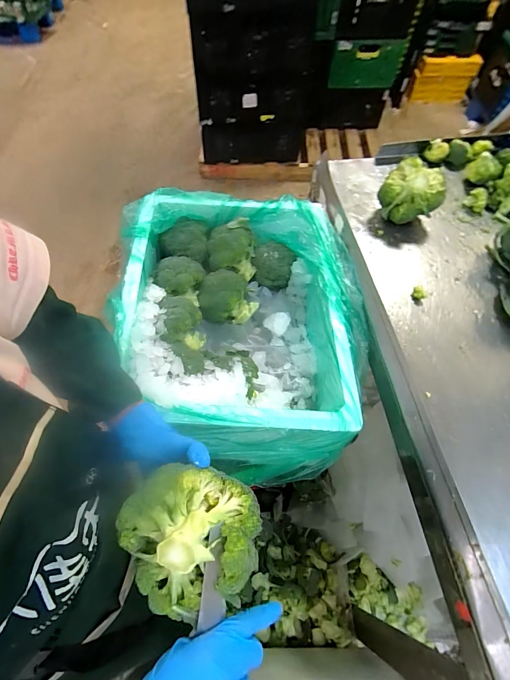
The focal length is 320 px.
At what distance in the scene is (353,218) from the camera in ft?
2.411

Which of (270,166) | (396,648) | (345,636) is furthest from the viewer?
(270,166)

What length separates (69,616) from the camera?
28.7 centimetres

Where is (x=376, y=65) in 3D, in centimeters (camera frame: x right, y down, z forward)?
(49.4, -113.0, 156.2)

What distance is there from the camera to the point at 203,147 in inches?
74.69

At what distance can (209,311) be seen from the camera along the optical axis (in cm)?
71.6

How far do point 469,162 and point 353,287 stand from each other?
1.338 feet

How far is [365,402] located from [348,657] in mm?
672

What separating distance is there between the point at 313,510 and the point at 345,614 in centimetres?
25.0

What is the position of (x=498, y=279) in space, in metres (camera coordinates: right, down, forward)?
(0.435, -0.100, 0.639)

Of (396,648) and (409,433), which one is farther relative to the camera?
(396,648)

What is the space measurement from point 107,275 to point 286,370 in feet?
4.411

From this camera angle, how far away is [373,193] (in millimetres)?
782

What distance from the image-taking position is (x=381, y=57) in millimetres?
1526

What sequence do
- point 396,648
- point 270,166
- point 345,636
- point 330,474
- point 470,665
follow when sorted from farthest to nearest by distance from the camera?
point 270,166
point 330,474
point 345,636
point 396,648
point 470,665

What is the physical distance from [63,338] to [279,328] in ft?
1.493

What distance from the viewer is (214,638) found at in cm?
22.8

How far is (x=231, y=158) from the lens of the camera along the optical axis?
190.4 cm

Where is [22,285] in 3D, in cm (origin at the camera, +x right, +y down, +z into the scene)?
(-18.1, -4.0, 24.1)

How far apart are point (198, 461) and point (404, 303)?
0.491 m

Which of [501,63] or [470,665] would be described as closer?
[470,665]

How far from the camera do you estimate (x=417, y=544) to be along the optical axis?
2.630 ft

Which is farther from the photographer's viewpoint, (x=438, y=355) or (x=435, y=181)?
(x=435, y=181)
